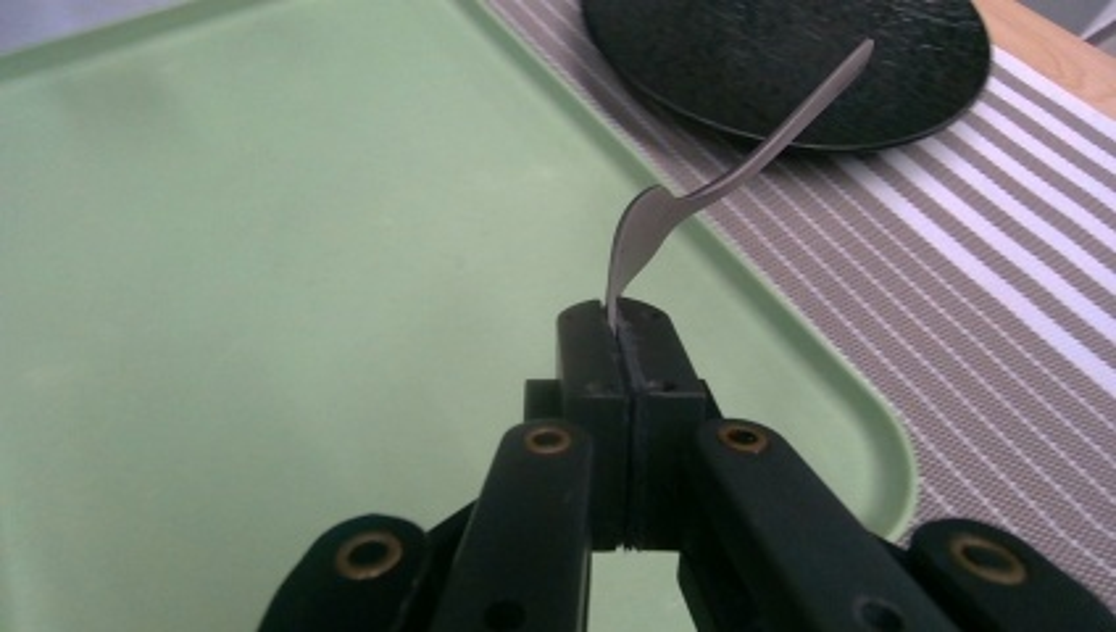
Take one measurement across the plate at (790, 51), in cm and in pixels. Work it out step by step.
Actual span ~ 17.3 cm
Edge pixels: (619, 76), (988, 76)
Apparent span = 988 - 619 = 369 px
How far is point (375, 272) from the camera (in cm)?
22.5
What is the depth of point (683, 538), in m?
0.08
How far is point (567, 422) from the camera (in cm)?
7.9
